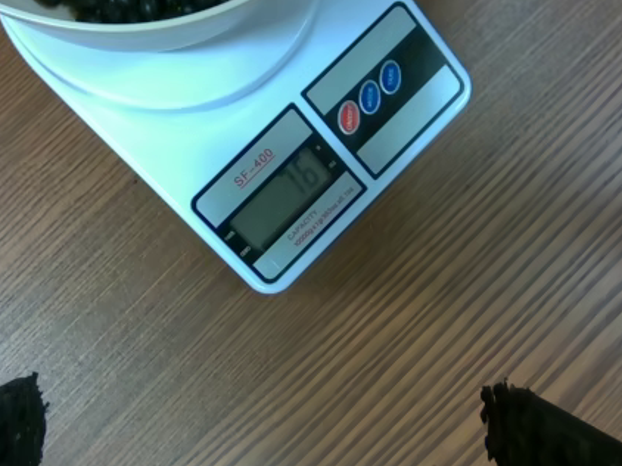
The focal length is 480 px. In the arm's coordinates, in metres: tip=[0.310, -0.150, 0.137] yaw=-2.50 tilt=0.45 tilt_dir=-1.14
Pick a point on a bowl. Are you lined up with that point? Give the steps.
Bowl: pixel (162, 36)
Spot straight below the gripper: (244, 299)
Gap right in the picture ≈ -0.028 m
Gap up in the picture ≈ 0.092 m
Picture right, in the arm's axes = (cos(yaw), sin(yaw)) = (cos(-2.50), sin(-2.50)) = (-0.801, -0.598)
Picture up, in the arm's axes = (-sin(yaw), cos(yaw)) = (0.598, -0.801)
Move = gap right × picture right + gap up × picture up = -0.028 × (-0.801, -0.598) + 0.092 × (0.598, -0.801) = (0.077, -0.057) m
Target = tip + move = (0.310, -0.150) + (0.077, -0.057) = (0.387, -0.207) m
Length of the move = √(0.077² + (-0.057)²) = 0.096 m
Lined up (within 0.02 m)? 0.096 ≥ 0.02, so no
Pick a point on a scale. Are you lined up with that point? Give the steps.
Scale: pixel (270, 121)
Spot straight below the gripper: (244, 299)
Gap right in the picture ≈ 0.010 m
Gap up in the picture ≈ 0.086 m
Picture right, in the arm's axes = (cos(yaw), sin(yaw)) = (cos(-2.50), sin(-2.50)) = (-0.801, -0.598)
Picture up, in the arm's axes = (-sin(yaw), cos(yaw)) = (0.598, -0.801)
Move = gap right × picture right + gap up × picture up = 0.010 × (-0.801, -0.598) + 0.086 × (0.598, -0.801) = (0.043, -0.075) m
Target = tip + move = (0.310, -0.150) + (0.043, -0.075) = (0.353, -0.225) m
Length of the move = √(0.043² + (-0.075)²) = 0.086 m
Lined up (within 0.02 m)? 0.086 ≥ 0.02, so no
